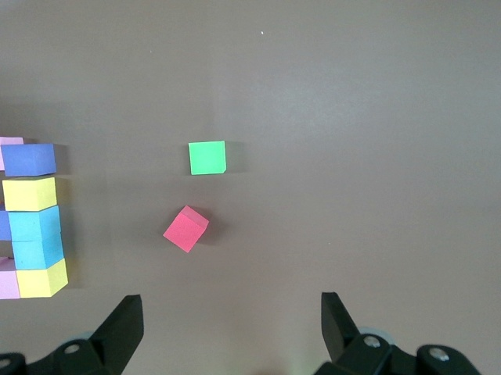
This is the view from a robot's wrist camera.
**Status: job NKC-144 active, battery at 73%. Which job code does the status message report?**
NKC-144

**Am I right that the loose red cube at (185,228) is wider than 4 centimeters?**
Yes

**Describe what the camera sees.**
Colorful blocks sit on a plain gray surface, with a group gathered along the left edge and two lying apart from it nearer the middle. The black fingers of a gripper reach in from the bottom, and the right side of the surface is mostly empty.

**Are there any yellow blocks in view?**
Yes, there are.

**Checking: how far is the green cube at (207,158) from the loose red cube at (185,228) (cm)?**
14.2

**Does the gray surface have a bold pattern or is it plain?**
It looks mostly plain, with only faint smudges and shading.

